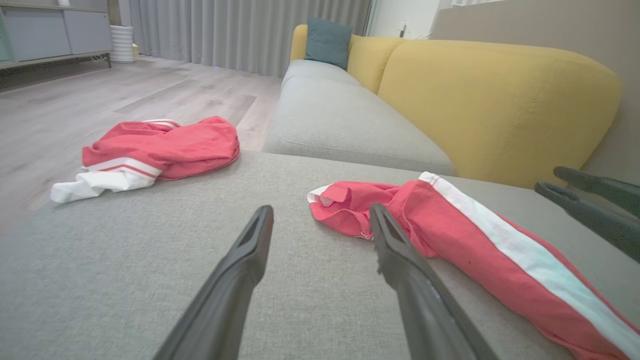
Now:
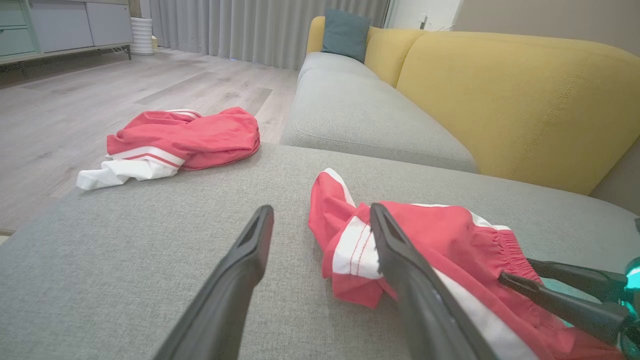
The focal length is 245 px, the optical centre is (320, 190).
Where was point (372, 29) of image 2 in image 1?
[353, 37]
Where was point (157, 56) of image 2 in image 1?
[138, 64]
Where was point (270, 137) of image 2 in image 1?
[254, 145]
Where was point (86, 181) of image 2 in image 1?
[60, 194]
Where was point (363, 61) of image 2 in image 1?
[345, 68]
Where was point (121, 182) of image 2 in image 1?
[96, 194]
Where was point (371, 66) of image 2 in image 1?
[353, 73]
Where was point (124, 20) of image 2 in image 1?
[103, 28]
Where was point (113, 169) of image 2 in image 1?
[88, 181]
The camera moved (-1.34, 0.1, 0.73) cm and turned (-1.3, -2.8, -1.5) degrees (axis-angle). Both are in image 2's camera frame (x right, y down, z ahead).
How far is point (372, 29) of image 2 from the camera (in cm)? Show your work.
In image 1: (353, 37)
Lens distortion: small
Without the rotation = (353, 37) rotated by (1.3, 2.8, 1.5) degrees = (370, 29)
Shift in x = 370 − 372 = -2 px, too small to triangulate
Depth by eye ≈ 249.4 cm
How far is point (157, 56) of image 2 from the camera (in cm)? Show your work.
In image 1: (138, 64)
Lens distortion: small
Without the rotation = (138, 64) rotated by (1.3, 2.8, 1.5) degrees = (157, 57)
Shift in y = 57 − 56 = 1 px, too small to triangulate
Depth by eye ≈ 270.2 cm
